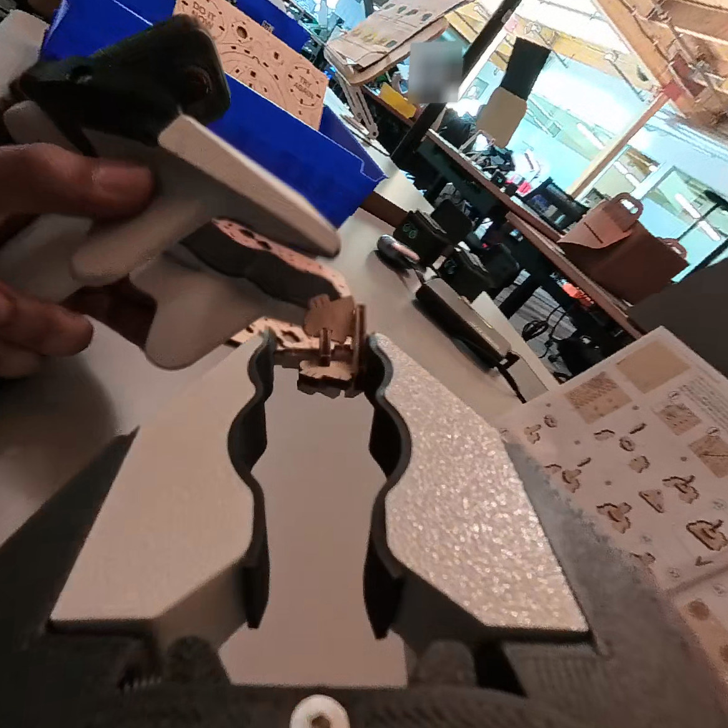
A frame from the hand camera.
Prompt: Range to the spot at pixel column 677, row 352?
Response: 41.7 cm

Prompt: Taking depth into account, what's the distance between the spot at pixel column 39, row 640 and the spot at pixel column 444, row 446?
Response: 6.7 cm

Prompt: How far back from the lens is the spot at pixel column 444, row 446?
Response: 9.3 cm

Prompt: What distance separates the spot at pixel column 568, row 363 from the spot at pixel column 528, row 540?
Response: 239.8 cm

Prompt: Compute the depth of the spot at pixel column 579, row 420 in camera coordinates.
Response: 42.6 cm

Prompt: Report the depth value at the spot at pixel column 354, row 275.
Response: 55.9 cm

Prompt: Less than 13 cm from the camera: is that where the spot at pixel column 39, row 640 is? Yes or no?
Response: Yes

